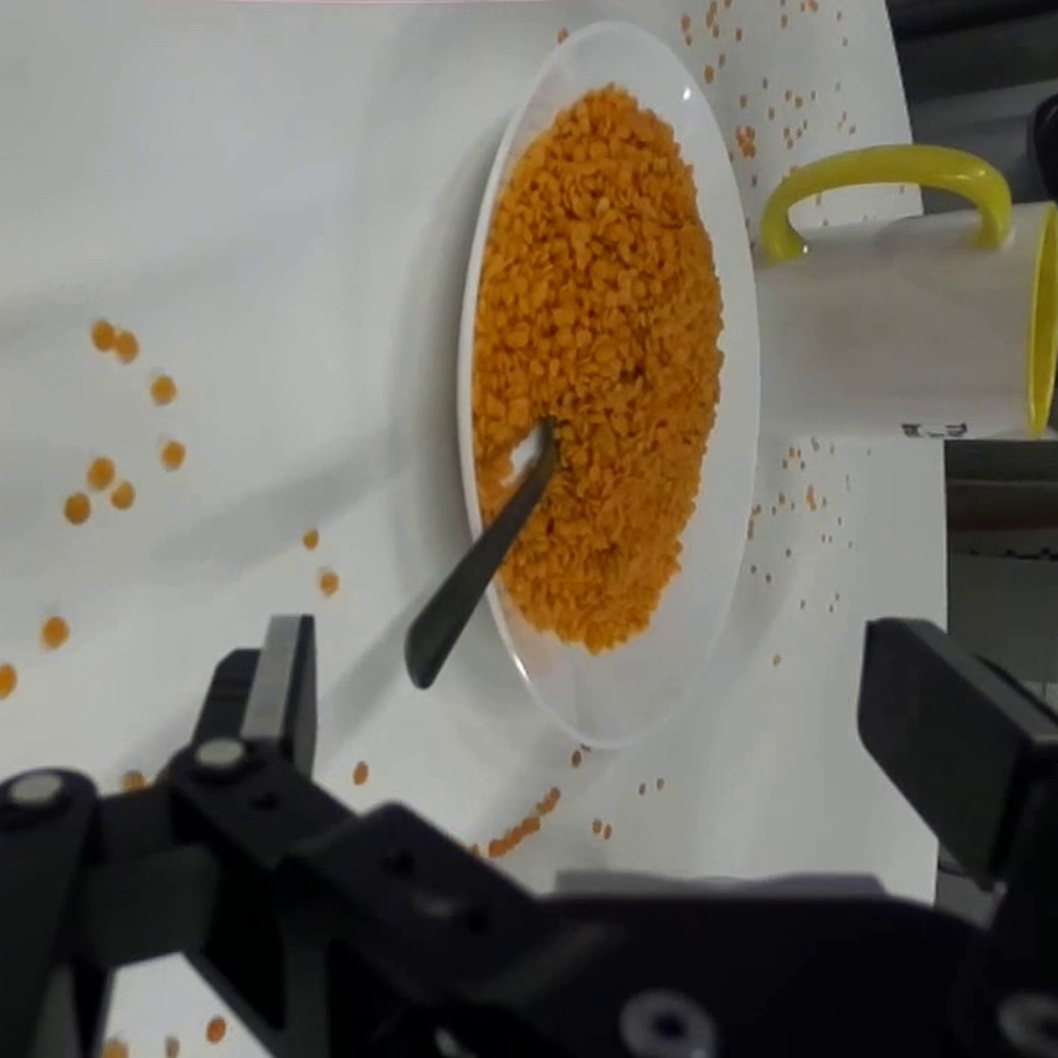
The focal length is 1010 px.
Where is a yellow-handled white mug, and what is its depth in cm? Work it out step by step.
Location: (894, 338)
Endpoints: (908, 144), (908, 435)
Apparent span = 435 − 144 = 291 px
True span ≈ 9.9 cm
Depth = focal length × true span / apparent span = 1010 × 9.9 / 291 = 34.4 cm
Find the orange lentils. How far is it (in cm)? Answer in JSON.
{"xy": [614, 309], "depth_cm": 24.8}
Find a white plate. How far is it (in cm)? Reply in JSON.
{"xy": [622, 703], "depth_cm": 28.2}
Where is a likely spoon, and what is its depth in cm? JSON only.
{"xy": [475, 581], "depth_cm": 19.4}
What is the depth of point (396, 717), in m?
0.22
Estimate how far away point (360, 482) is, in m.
0.20
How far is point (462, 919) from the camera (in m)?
0.08
